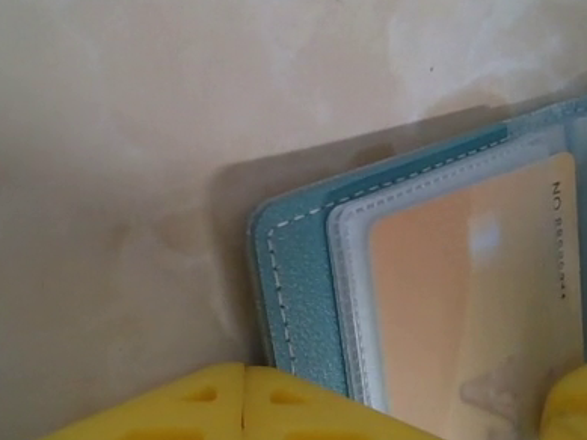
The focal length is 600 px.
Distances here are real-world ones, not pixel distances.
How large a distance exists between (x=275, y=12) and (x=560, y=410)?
0.09 meters

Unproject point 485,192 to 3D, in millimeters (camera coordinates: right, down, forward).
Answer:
(33, -5, 108)

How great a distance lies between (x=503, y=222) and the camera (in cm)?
11.1

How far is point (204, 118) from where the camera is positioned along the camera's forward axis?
0.09 meters

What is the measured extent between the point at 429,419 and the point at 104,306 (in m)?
0.06

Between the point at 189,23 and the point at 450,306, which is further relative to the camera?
the point at 450,306

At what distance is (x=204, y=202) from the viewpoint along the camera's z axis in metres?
0.09

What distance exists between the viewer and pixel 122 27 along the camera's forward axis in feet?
0.25

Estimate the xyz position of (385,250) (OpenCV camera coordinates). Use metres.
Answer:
(0.014, 0.005, 0.097)

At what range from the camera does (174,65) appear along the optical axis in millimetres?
82

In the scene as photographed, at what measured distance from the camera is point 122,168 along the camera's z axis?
0.263 ft

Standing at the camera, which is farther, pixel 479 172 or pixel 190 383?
pixel 479 172

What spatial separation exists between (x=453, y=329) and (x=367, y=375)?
0.02m

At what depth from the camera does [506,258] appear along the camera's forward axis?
11.3cm

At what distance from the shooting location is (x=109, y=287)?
0.08 m

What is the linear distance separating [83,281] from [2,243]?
1.2 centimetres
